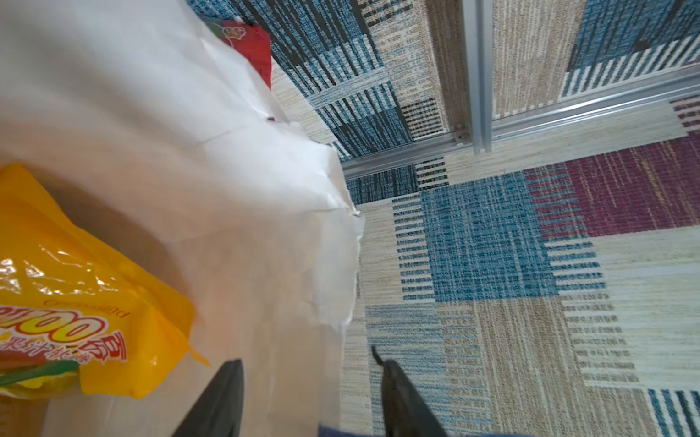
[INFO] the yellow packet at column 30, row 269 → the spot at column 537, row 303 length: 639 mm
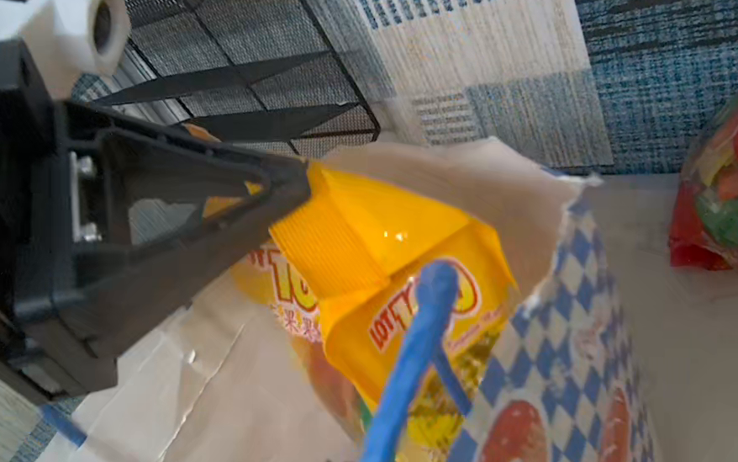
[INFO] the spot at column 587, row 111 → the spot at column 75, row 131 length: 511 mm
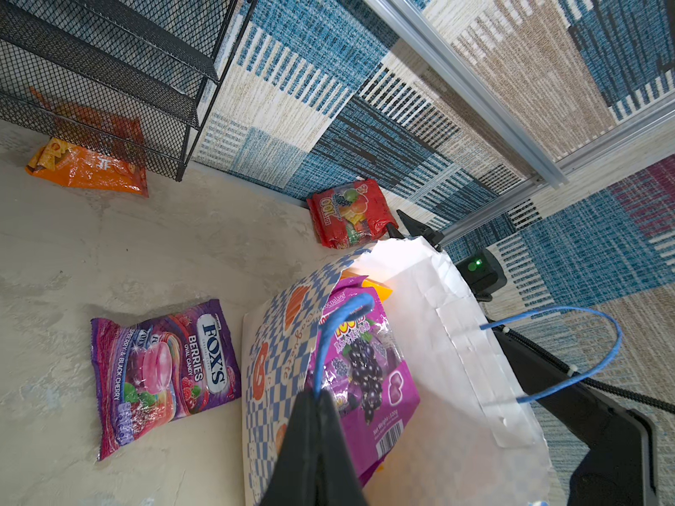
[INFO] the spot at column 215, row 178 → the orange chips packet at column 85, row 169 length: 202 mm
